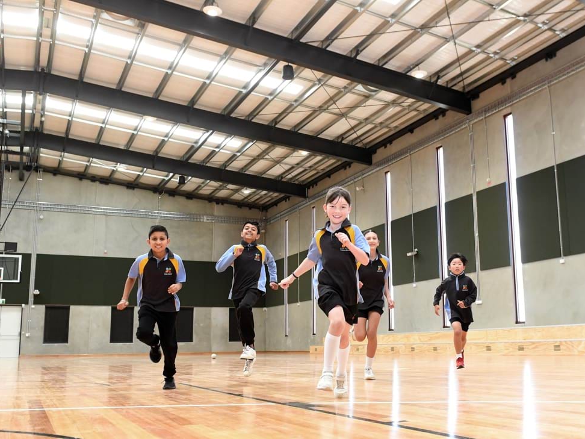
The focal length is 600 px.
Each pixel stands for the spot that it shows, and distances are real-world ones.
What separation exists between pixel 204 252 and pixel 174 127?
39.7 feet

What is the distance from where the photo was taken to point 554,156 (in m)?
17.9

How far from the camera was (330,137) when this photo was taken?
87.2 ft

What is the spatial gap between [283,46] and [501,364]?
35.8 ft

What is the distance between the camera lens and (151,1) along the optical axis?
1632 cm

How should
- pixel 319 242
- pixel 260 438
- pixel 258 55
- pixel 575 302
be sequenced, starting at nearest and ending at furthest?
pixel 260 438 < pixel 319 242 < pixel 575 302 < pixel 258 55

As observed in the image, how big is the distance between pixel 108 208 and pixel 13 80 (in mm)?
13151

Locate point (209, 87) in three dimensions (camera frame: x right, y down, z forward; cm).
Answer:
(-312, -496, 2230)

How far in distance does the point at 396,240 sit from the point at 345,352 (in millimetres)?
19287

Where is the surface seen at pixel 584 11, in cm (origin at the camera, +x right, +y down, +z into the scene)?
(807, -577, 1651)

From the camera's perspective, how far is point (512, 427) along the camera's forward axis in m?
3.32

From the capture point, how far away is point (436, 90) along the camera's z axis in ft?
67.9

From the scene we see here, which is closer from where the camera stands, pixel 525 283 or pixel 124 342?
pixel 525 283

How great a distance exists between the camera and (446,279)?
1149 centimetres

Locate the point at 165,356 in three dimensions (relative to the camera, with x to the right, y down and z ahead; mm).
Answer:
(-1535, 1656, 7210)

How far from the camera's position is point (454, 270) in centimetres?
1117

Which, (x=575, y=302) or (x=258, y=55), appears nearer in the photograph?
(x=575, y=302)

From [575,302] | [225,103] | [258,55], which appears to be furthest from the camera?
[225,103]

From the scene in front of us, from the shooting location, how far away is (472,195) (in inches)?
823

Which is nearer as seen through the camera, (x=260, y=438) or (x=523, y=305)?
(x=260, y=438)

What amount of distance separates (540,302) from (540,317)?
0.47 m

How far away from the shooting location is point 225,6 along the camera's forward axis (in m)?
17.0

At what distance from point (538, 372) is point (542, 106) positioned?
1180cm
